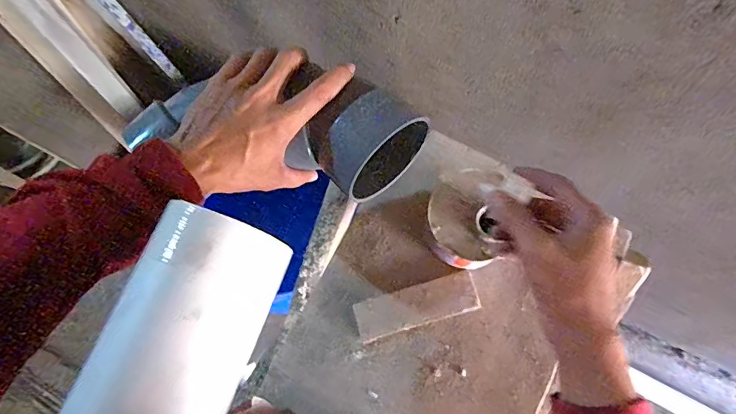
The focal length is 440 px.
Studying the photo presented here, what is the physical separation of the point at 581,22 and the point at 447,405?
577mm

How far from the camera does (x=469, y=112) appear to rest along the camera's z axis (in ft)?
3.218

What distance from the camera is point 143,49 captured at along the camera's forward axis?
1.591 meters

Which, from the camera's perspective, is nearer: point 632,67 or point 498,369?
point 498,369

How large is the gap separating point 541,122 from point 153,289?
2.679ft

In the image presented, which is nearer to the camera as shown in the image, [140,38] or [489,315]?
[489,315]

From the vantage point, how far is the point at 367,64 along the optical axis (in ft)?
3.199

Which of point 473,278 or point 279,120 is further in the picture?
point 473,278

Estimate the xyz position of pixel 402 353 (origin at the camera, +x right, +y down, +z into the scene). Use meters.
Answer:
(0.041, 0.173, 0.525)

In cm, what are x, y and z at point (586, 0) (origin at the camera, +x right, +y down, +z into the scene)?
(30.9, -29.2, 62.8)

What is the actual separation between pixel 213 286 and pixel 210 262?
0.048 feet

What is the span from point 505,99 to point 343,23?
37.3cm

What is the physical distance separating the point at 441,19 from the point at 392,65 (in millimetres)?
165

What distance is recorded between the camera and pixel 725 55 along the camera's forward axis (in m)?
0.592

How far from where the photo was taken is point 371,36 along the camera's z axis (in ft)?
3.057

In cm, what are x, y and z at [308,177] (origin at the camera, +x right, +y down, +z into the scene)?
(-5.6, -2.8, 42.3)

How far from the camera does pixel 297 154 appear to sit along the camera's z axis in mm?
385

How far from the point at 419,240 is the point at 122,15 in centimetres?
143.6

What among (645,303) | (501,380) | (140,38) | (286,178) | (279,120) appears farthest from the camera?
(645,303)

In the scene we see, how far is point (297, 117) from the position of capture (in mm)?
355

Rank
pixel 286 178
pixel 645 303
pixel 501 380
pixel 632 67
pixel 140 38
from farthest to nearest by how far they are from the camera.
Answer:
pixel 645 303
pixel 140 38
pixel 632 67
pixel 501 380
pixel 286 178

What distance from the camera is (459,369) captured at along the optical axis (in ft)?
1.693

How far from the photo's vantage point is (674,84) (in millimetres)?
675
